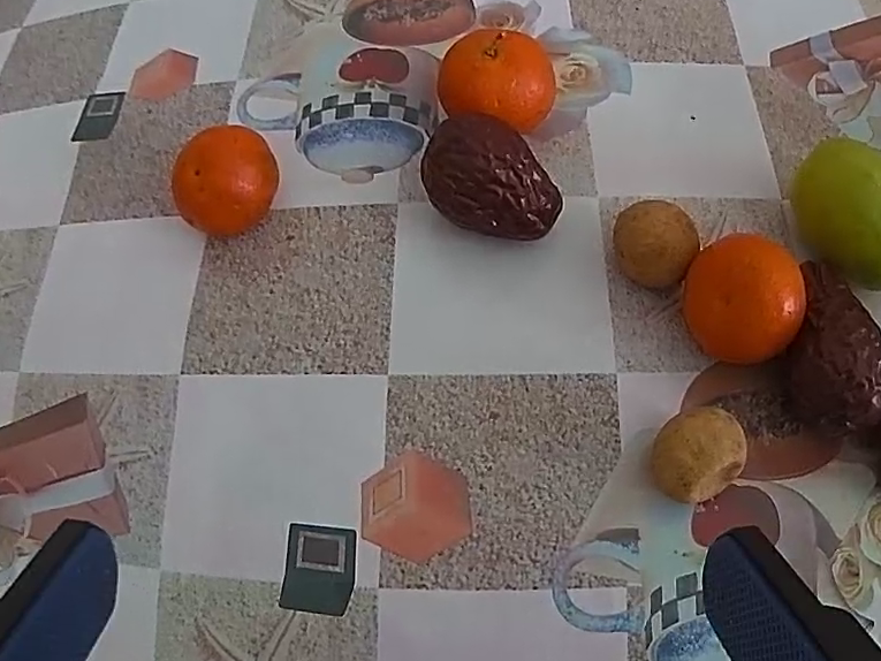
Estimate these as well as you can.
The longer of the orange located at (746, 295) and the small brown fruit located at (657, 238) in real life is the orange.
The position of the orange located at (746, 295), relative to the small brown fruit located at (657, 238) in the camera's left/right, up/down and forward/back directions, is 1.9 cm to the right, 1.6 cm down and 1.9 cm back.
